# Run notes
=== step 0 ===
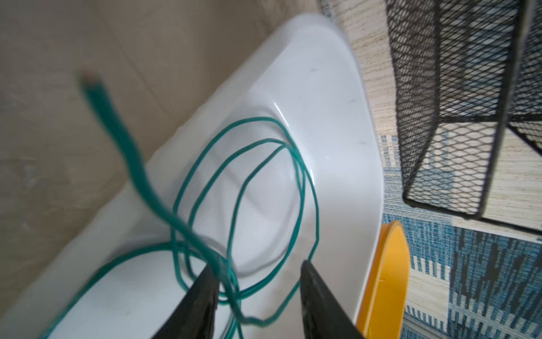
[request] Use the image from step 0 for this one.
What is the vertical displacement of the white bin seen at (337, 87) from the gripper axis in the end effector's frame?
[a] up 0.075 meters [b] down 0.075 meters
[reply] a
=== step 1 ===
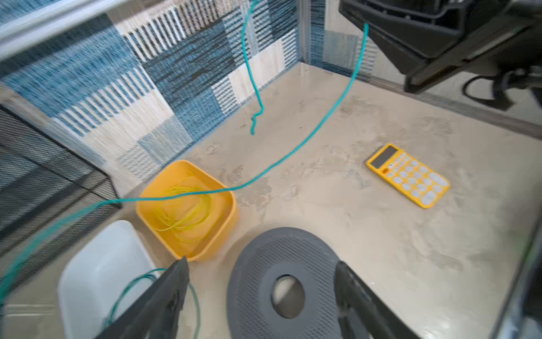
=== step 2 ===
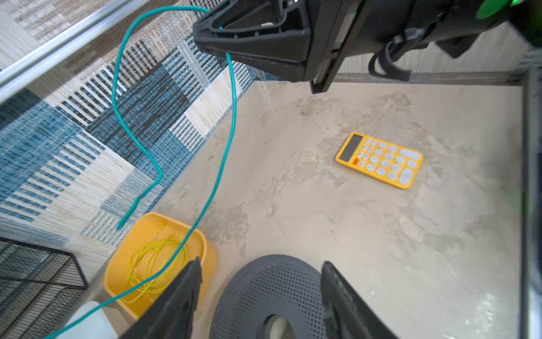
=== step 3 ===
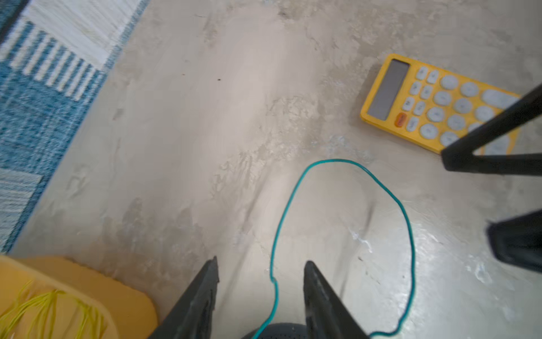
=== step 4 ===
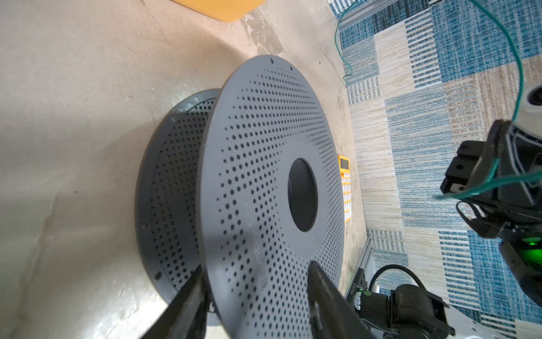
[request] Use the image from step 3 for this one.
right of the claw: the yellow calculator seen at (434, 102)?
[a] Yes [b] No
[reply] a
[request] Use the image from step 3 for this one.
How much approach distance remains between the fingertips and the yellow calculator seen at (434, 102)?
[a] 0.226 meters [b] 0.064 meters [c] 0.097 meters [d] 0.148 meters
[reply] d
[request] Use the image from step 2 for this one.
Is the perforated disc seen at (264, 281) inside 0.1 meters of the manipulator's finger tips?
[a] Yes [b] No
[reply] b
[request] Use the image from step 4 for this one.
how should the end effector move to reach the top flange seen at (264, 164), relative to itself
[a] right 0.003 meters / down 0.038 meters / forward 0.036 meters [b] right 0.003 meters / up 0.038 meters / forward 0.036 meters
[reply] b
